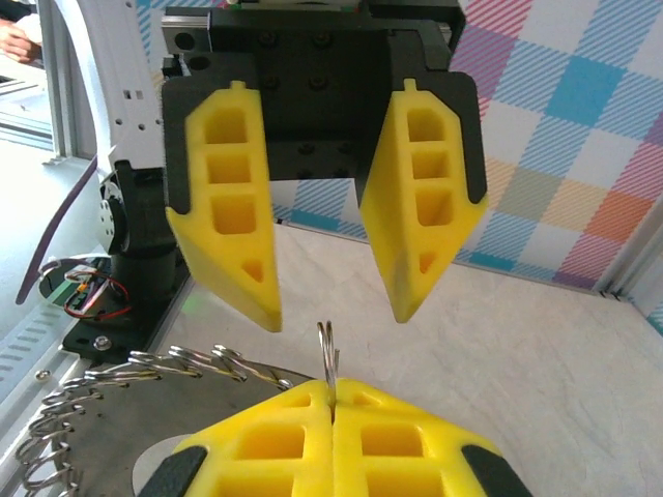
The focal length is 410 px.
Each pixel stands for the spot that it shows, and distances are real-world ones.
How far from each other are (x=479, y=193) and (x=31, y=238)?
0.535 m

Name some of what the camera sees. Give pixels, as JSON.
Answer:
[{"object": "keyring", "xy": [328, 352]}]

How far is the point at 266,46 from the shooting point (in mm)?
121

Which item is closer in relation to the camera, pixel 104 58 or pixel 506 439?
pixel 104 58

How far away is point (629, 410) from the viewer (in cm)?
47.2

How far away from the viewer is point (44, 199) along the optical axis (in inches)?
21.72

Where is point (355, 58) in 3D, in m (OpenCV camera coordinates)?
(0.009, -0.061, 0.129)

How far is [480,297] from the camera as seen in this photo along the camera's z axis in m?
0.606

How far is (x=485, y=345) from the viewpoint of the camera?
0.512 metres

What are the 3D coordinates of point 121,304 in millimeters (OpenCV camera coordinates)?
(-206, 55, 407)

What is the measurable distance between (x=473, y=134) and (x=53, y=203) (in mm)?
598

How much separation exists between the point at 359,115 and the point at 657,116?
2.341 feet

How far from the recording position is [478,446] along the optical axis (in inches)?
2.48

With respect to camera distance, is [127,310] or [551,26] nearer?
[127,310]

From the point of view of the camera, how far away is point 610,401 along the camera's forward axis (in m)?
0.478

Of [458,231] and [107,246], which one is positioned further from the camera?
[107,246]

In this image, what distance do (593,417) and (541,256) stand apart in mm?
383

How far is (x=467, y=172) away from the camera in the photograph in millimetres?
114
